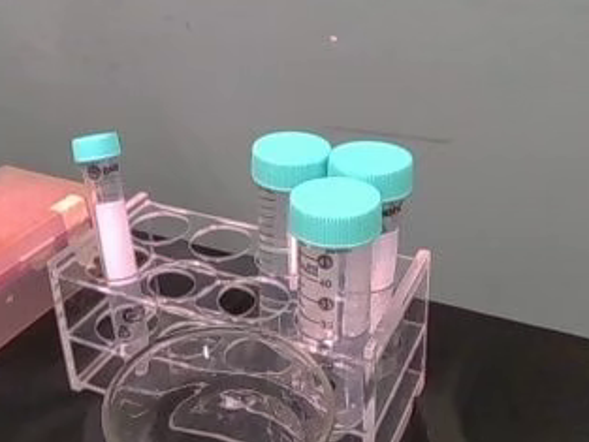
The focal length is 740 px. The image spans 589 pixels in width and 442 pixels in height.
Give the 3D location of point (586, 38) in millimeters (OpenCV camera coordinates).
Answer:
(229, -145, 599)

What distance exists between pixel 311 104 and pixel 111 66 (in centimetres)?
24.0

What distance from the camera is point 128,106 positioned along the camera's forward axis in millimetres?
819

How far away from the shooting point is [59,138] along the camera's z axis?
89.1 cm

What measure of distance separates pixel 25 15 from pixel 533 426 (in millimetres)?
707

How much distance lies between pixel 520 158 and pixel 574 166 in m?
0.044

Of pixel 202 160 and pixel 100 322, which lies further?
pixel 202 160

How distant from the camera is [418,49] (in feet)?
2.151

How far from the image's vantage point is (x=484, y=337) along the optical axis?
0.393 metres

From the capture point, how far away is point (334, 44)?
68.3 cm

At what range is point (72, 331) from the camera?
35.4 centimetres

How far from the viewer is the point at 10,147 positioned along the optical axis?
93.5 centimetres

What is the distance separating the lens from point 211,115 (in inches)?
30.65

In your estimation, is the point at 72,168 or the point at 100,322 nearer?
the point at 100,322

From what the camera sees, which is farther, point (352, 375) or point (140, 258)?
point (140, 258)

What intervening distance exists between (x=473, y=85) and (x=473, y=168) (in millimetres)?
79

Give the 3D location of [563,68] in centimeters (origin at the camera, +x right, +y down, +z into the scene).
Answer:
(21.7, -12.5, 61.7)
